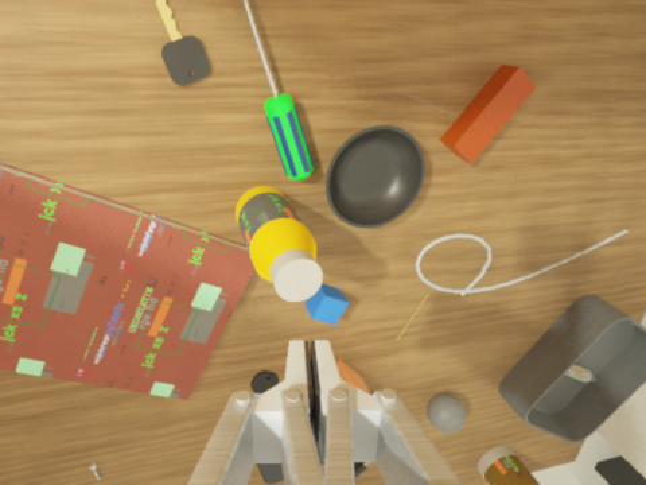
Along the viewing direction, how far away is the screwdriver near (284, 121) (centimetres)? Round it. Tell me briefly. Around 31 cm.
Depth of the key near (182, 53) from the viewer (centimetres)? Round it. Tell me briefly. About 28 cm.
Is the bottle near (279, 243) further away from the camera than the block near (327, 305)? Reply YES or NO. NO
What's the depth to the bowl near (374, 177) (centimetres)? Round it. Tell me briefly. About 37 cm from the camera.
